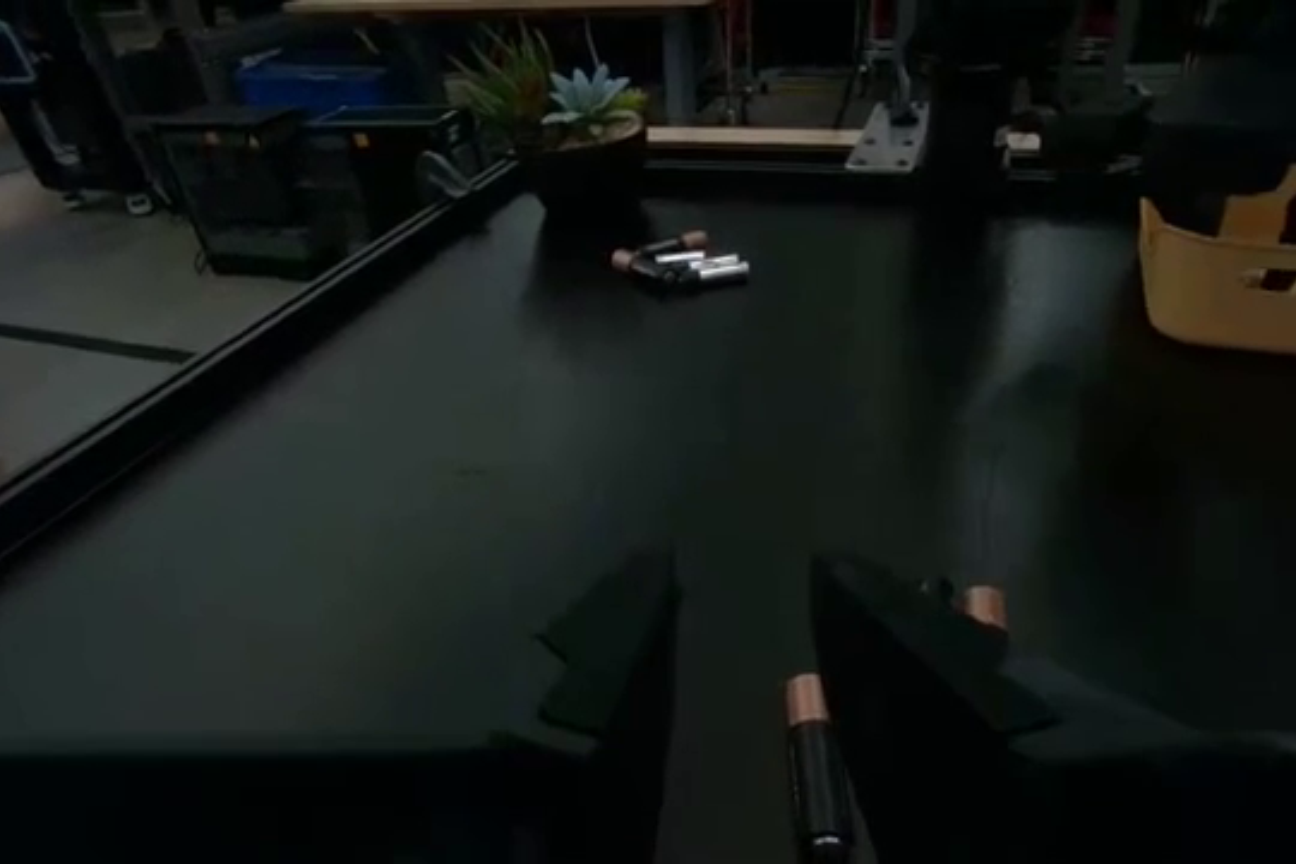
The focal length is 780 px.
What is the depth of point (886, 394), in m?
0.369
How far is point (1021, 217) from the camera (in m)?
0.524
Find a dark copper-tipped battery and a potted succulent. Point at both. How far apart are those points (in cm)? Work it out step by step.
Dark copper-tipped battery: pixel (819, 783), depth ≈ 21.2 cm
Potted succulent: pixel (570, 121), depth ≈ 52.8 cm
Offset across the image ≈ 32.9 cm
Depth offset = 52.8 - 21.2 = 31.6 cm
Straight-line distance = sqrt(offset across the image^2 + depth offset^2) = sqrt(32.9^2 + 31.6^2) = 45.6 cm
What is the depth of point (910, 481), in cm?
31.8
